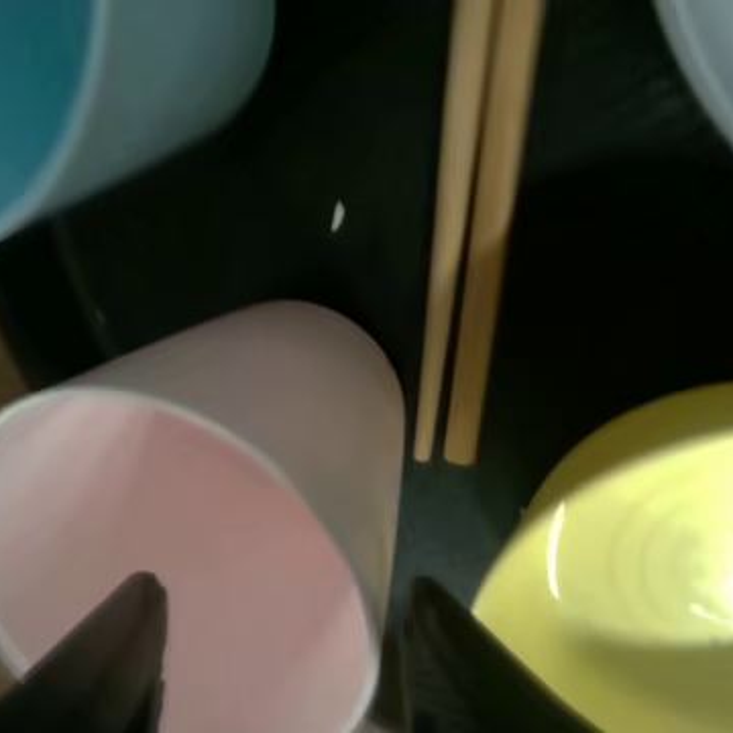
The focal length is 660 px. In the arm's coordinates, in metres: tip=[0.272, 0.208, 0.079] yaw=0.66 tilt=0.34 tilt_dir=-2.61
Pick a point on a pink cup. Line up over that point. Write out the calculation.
Pink cup: at (233, 406)
Where the gripper would land: (374, 416)
Error right in the picture ≈ -0.012 m
Error up in the picture ≈ 0.023 m
Picture right, in the arm's axes = (cos(yaw), sin(yaw)) = (cos(0.66), sin(0.66)) = (0.790, 0.613)
Picture up, in the arm's axes = (-sin(yaw), cos(yaw)) = (-0.613, 0.790)
Move = error right · picture right + error up · picture up = -0.012 · (0.790, 0.613) + 0.023 · (-0.613, 0.790) = (-0.024, 0.011) m
Target = tip + move = (0.272, 0.208) + (-0.024, 0.011) = (0.248, 0.219) m
Length of the move = √((-0.024)² + 0.011²) = 0.026 m
Lined up before moving (within 0.02 m)? 0.026 ≥ 0.02, so no
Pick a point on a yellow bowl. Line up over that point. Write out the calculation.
Yellow bowl: at (707, 593)
Where the gripper would land: (374, 416)
Error right in the picture ≈ 0.080 m
Error up in the picture ≈ -0.043 m
Picture right, in the arm's axes = (cos(yaw), sin(yaw)) = (cos(0.66), sin(0.66)) = (0.790, 0.613)
Picture up, in the arm's axes = (-sin(yaw), cos(yaw)) = (-0.613, 0.790)
Move = error right · picture right + error up · picture up = 0.080 · (0.790, 0.613) + (-0.043) · (-0.613, 0.790) = (0.090, 0.015) m
Target = tip + move = (0.272, 0.208) + (0.090, 0.015) = (0.362, 0.223) m
Length of the move = √(0.090² + 0.015²) = 0.091 m
Lined up before moving (within 0.02 m)? 0.091 ≥ 0.02, so no
